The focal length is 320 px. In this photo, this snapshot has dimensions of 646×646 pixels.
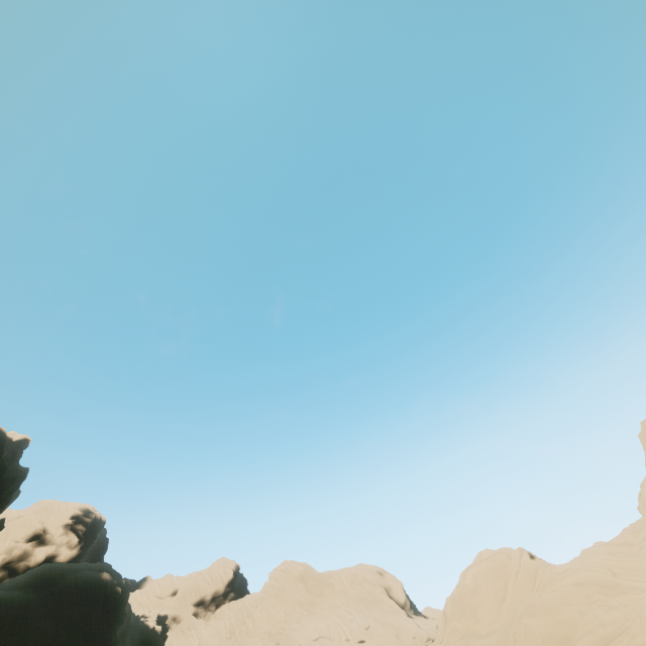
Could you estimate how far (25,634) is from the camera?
1090 inches

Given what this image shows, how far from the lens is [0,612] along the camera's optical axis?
29.0m

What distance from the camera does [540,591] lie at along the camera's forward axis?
17.3m

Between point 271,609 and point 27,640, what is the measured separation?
61.8 metres

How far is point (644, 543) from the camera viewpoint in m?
19.1

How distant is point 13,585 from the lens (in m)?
34.4

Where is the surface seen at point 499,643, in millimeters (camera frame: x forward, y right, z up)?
(16719, 9117, -16588)

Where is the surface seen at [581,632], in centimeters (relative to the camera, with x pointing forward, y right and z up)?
(1270, 1018, -1217)

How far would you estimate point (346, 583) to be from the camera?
240 ft

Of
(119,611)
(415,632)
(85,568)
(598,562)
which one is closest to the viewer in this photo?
(598,562)

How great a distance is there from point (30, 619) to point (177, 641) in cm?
5892

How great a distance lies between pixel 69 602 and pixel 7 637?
474 cm

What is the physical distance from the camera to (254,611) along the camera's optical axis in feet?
246

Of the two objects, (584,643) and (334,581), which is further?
(334,581)

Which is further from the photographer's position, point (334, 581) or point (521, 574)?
point (334, 581)

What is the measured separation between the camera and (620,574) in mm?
16016

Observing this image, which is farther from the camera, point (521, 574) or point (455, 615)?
point (455, 615)

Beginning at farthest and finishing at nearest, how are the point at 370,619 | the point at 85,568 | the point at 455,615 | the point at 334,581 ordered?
the point at 334,581, the point at 370,619, the point at 85,568, the point at 455,615

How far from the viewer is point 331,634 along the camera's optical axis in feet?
204

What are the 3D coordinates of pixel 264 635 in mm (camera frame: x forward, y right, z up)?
(67938, -12208, -65708)

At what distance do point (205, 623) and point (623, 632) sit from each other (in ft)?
318

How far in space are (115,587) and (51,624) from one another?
643 centimetres

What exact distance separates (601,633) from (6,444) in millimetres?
61859
